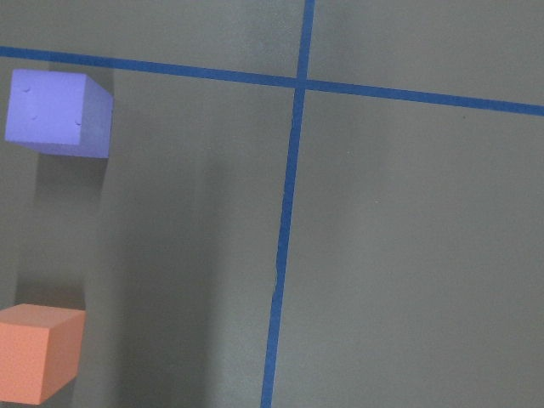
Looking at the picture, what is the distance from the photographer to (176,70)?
384mm

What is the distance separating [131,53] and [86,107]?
92 millimetres

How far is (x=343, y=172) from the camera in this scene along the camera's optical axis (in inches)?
15.06

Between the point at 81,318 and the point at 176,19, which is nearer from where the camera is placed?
the point at 81,318

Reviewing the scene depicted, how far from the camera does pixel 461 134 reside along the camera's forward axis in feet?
1.270

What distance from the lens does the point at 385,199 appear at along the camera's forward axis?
0.382 meters

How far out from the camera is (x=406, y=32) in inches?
15.41

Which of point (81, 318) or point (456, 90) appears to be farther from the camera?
point (456, 90)

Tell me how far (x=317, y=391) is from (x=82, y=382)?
8.72 inches

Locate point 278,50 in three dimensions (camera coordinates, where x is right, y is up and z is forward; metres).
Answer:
(0.006, 0.150, 0.388)

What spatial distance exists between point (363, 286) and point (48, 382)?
0.281 metres

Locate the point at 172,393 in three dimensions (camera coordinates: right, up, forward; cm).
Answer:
(-9.3, -18.0, 36.8)

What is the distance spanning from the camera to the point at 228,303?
37.3cm

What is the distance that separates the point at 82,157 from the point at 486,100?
0.401 m

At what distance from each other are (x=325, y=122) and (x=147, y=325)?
260 millimetres

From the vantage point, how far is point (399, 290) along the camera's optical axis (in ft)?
1.239

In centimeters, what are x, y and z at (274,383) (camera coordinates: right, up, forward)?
(0.3, -17.1, 37.0)

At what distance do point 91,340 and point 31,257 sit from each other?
97mm

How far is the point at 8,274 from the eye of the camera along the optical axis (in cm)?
37.0

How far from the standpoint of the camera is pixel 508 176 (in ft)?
1.266
